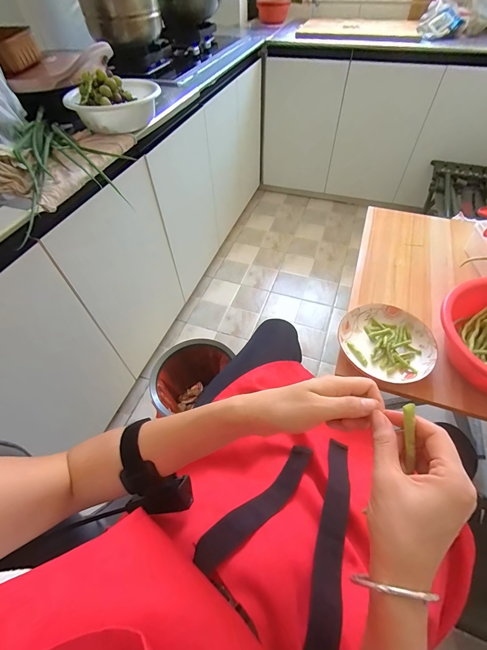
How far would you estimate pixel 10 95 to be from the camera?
28.21 inches

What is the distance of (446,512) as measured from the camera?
0.19 m

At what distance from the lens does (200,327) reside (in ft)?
4.25

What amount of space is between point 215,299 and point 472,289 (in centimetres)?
103.7

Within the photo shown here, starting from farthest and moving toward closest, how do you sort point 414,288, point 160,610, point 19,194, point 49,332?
1. point 49,332
2. point 414,288
3. point 19,194
4. point 160,610

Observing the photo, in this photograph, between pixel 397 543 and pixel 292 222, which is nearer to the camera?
pixel 397 543

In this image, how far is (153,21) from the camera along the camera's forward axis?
107.8 centimetres

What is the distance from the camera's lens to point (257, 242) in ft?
5.50

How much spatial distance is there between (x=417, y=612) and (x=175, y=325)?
1.21 m

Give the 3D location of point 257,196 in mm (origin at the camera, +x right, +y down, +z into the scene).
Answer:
(95, -891, 2067)

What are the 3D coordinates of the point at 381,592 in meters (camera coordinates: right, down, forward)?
(0.088, 0.170, 0.190)

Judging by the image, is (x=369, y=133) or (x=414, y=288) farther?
(x=369, y=133)

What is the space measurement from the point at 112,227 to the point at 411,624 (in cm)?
85.0

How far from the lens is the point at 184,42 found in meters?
1.64

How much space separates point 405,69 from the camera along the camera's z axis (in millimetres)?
1465

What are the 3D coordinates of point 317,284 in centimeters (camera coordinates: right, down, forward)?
(35.8, -19.7, 145.0)

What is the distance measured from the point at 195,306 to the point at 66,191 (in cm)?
79.9

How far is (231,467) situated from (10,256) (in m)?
0.56

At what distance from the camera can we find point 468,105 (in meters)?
1.43

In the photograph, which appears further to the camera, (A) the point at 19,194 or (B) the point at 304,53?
(B) the point at 304,53

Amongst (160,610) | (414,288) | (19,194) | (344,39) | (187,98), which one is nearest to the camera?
(160,610)

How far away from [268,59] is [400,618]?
82.01 inches

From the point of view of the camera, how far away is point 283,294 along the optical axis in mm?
1411
